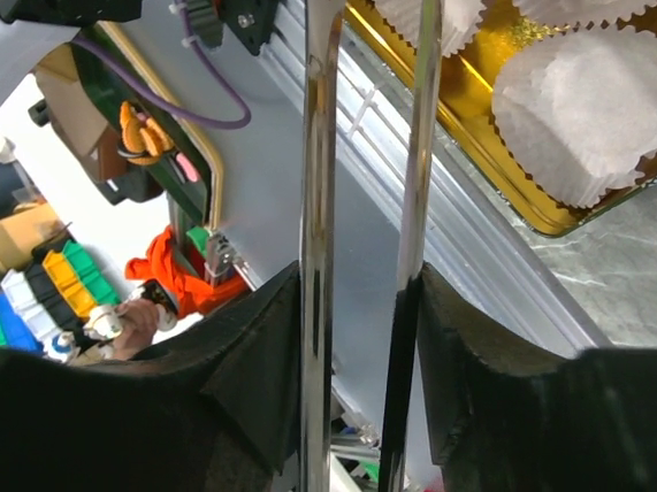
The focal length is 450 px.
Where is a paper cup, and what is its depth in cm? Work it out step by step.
Pixel: (589, 101)
Edges: (562, 34), (638, 177)
Span in pixels = √((638 − 562)² + (177 − 34)²) = 162 px
Real span ≈ 6.6 cm
Distance from the camera = focal length × real span / span in pixels = 450 × 6.6 / 162 = 18.3 cm
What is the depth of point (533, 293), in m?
0.302
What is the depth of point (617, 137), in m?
0.199
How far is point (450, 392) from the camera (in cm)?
7.9
